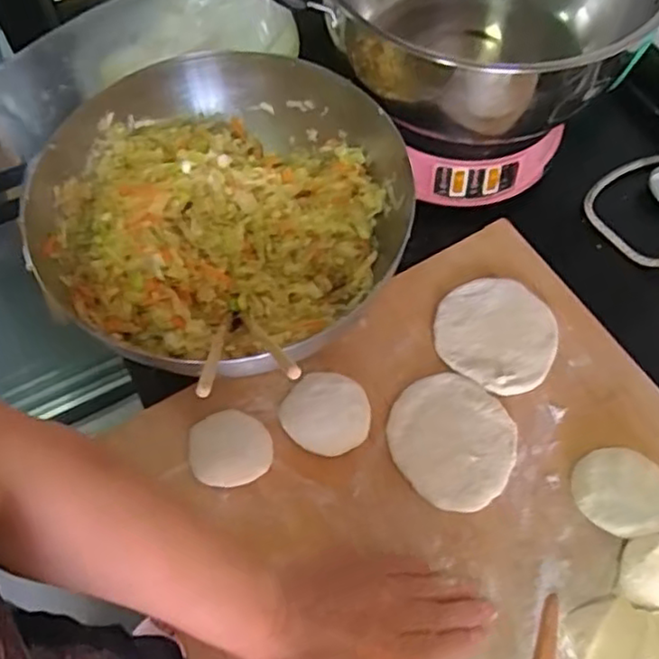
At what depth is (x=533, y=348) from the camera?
1.712ft

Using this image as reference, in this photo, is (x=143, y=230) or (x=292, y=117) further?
(x=292, y=117)

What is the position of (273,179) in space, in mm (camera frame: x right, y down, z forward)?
(-45, -123, 538)

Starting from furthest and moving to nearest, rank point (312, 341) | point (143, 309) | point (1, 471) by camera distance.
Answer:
1. point (143, 309)
2. point (312, 341)
3. point (1, 471)

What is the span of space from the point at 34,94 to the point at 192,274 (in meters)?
0.18

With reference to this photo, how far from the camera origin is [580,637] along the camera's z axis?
421 mm

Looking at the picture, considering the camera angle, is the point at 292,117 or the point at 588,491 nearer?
the point at 588,491

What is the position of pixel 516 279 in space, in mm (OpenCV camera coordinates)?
(157, -42, 551)

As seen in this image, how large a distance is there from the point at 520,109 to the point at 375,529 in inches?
12.90

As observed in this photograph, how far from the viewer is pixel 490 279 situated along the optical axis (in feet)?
1.80

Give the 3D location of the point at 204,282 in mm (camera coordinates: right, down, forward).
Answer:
(-98, -37, 518)

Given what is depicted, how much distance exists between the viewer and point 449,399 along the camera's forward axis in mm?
505

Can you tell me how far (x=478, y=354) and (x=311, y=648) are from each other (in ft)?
0.83

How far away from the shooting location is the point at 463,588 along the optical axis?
1.439ft

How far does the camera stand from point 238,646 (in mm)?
376

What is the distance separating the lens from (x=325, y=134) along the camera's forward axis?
22.18 inches

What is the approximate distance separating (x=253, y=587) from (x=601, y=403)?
0.30 m

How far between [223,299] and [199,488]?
0.486 ft

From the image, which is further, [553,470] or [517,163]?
[517,163]

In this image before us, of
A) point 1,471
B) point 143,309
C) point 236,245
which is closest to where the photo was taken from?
point 1,471

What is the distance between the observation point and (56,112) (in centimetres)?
51.9

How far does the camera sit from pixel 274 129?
0.58 meters

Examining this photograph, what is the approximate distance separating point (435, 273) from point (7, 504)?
0.38m
